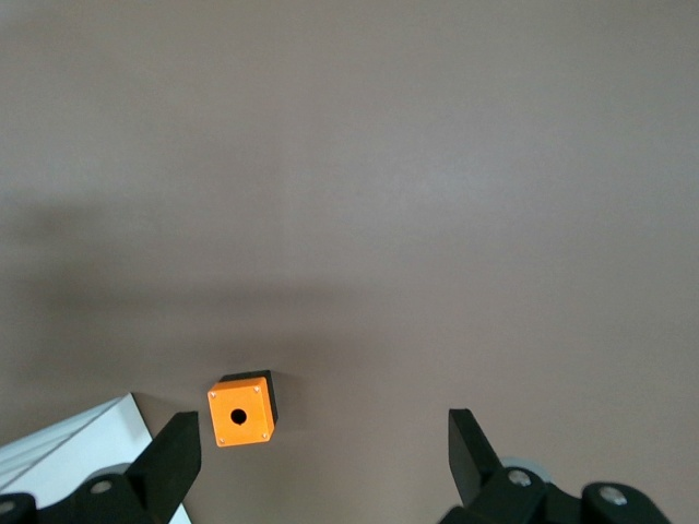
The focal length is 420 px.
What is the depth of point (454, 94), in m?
0.57
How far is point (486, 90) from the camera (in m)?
0.57
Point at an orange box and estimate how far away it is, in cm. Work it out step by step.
Pixel: (241, 399)
Endpoints: (211, 413), (275, 404)
Size in pixels = √((275 − 211)² + (413 − 404)²) = 65 px
Real size ≈ 8.5 cm
Distance from the camera = focal length × real size / size in pixels = 420 × 8.5 / 65 = 54.9 cm
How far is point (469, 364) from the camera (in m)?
0.61
